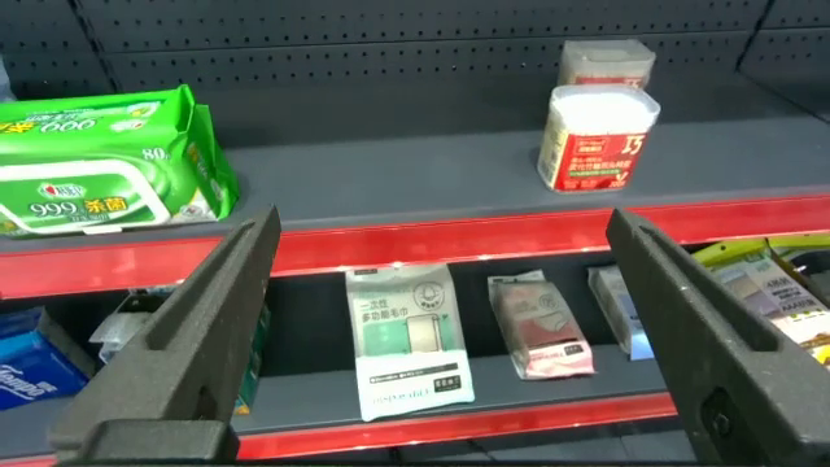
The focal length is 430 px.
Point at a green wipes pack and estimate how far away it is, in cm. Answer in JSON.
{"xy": [113, 164], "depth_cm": 30.0}
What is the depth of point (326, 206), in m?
0.382
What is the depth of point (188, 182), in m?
0.328
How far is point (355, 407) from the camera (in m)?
0.661
